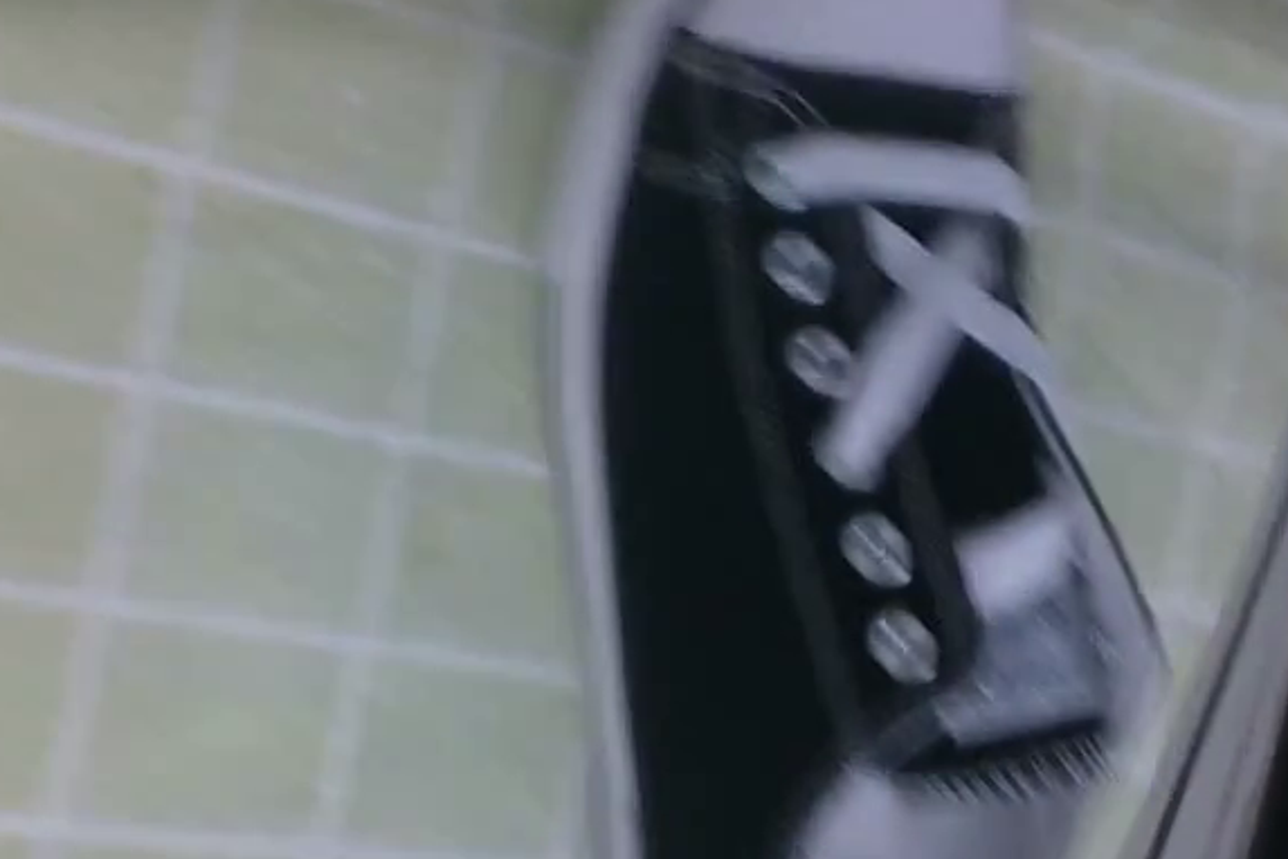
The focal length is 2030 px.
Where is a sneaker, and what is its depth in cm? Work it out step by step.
Location: (866, 628)
Endpoints: (572, 541), (1094, 498)
Size in the image = sqrt((1094 - 572)**2 + (541 - 498)**2) = 524 px
Physical size ~ 9.4 cm
Depth = focal length * physical size / size in the image = 2030 * 9.4 / 524 = 36.4 cm
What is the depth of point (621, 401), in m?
0.356
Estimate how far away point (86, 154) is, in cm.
35.1
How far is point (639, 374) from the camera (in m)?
0.353
